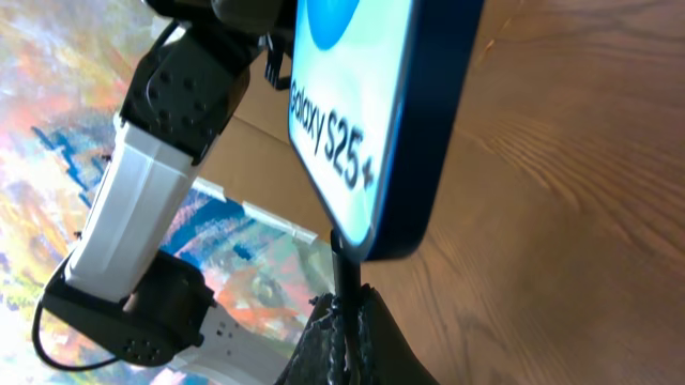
Question: Estimate the camera's range to point (x=582, y=278).
[1] 0.38m [2] 0.20m
Answer: 1

Question: Give me the difference in range between point (x=467, y=234) and point (x=191, y=128), the first being farther.
[1] 0.23m [2] 0.36m [3] 0.15m
Answer: 2

Question: Work out whether point (x=600, y=158) or point (x=402, y=309) is the more distant one.
[1] point (x=402, y=309) [2] point (x=600, y=158)
Answer: 1

